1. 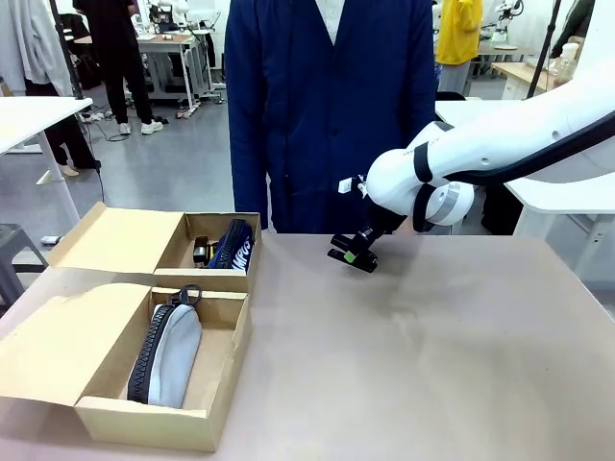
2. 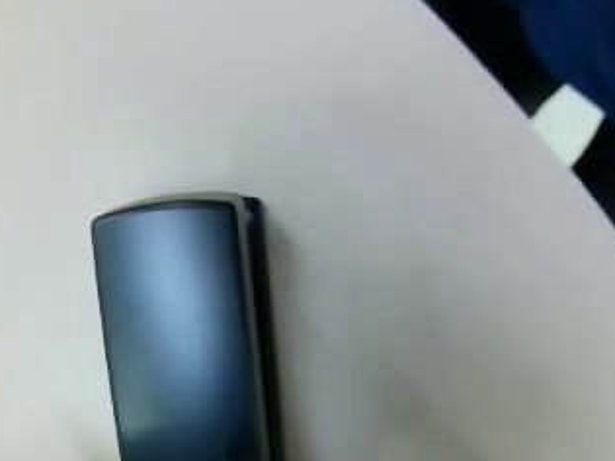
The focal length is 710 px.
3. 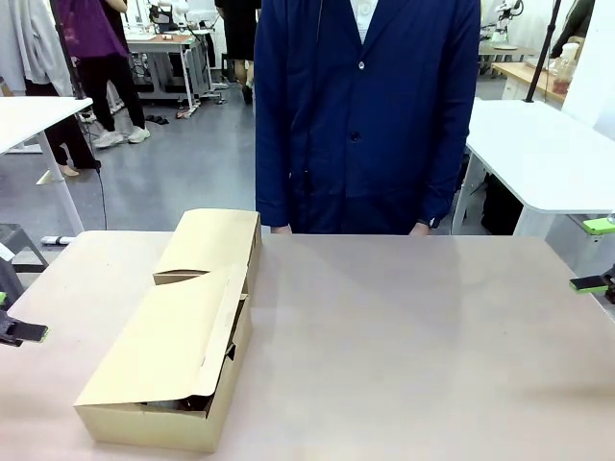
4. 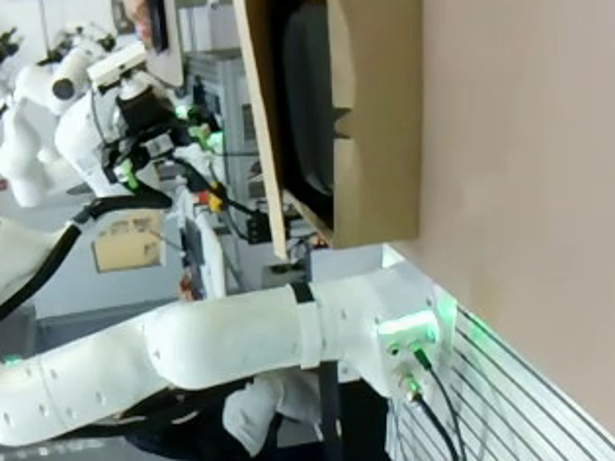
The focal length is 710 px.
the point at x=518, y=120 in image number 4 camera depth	48 centimeters
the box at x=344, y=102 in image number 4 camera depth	60 centimeters
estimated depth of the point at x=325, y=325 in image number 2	17 centimeters
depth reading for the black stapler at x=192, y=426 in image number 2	13 centimeters
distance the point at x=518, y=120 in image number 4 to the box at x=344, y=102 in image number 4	17 centimeters
